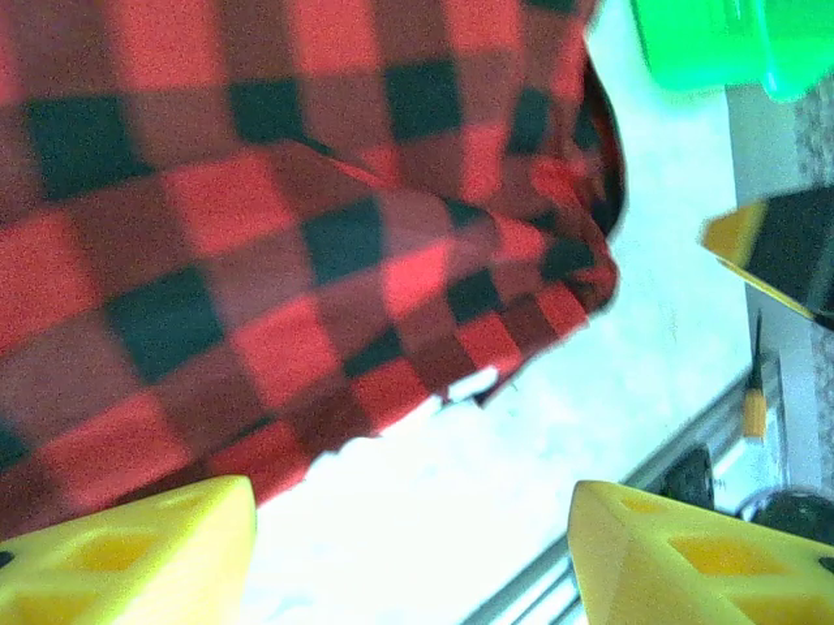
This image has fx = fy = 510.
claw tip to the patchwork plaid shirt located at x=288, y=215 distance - 5.8 inches
